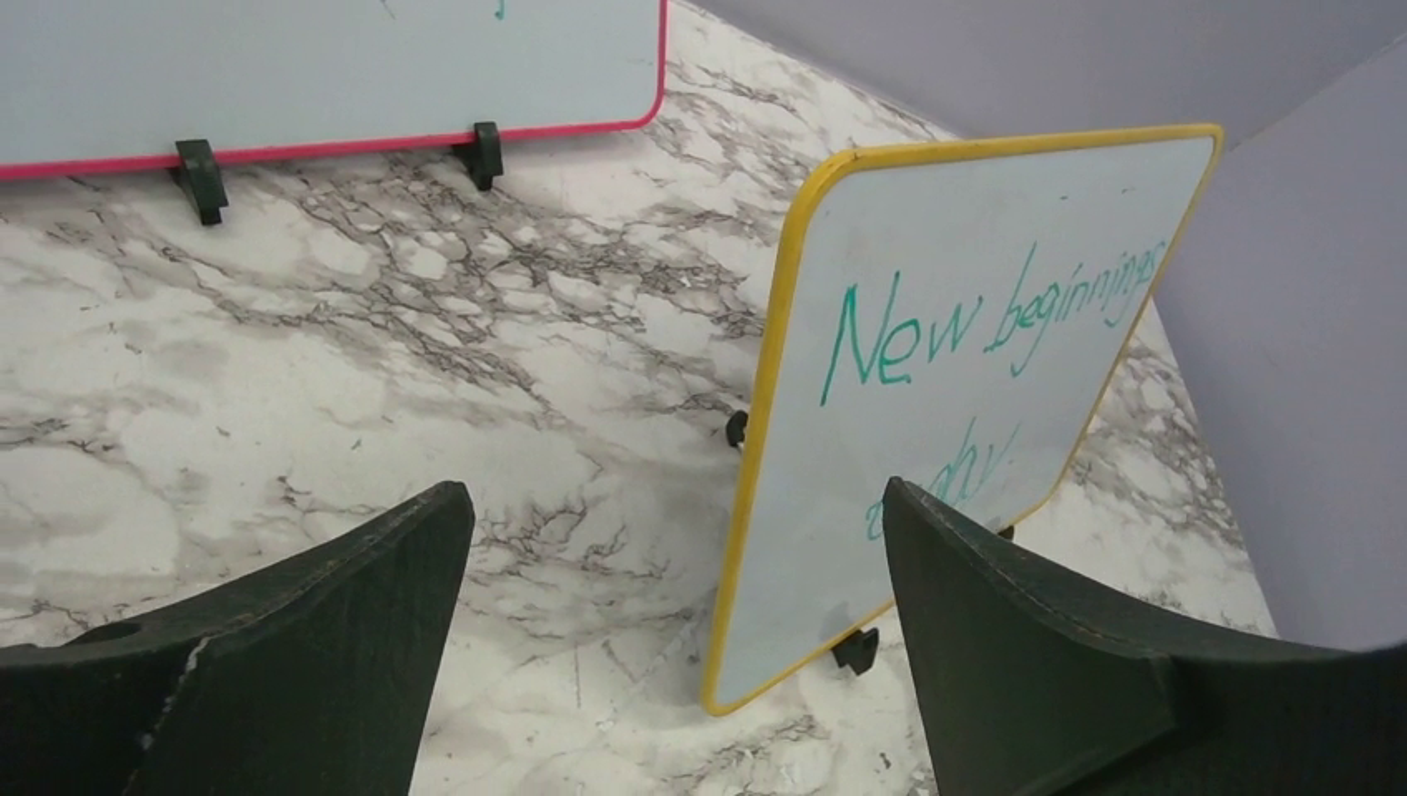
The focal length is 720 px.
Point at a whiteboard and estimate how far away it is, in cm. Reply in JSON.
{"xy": [974, 252], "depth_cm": 29.3}
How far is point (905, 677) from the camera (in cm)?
45.2
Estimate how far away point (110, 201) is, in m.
0.339
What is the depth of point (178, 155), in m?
0.332
